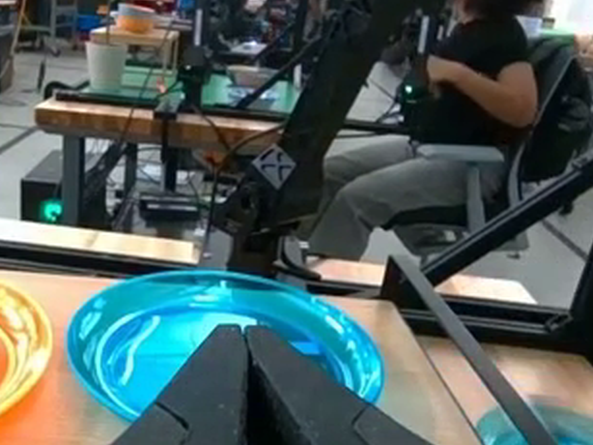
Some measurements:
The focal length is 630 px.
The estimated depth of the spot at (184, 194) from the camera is 3.01 metres.
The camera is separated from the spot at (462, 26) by 1.88 metres.
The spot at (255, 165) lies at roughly 0.65 metres from the camera.
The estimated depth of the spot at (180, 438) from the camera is 0.06 metres.
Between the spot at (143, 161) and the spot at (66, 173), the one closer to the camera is the spot at (66, 173).
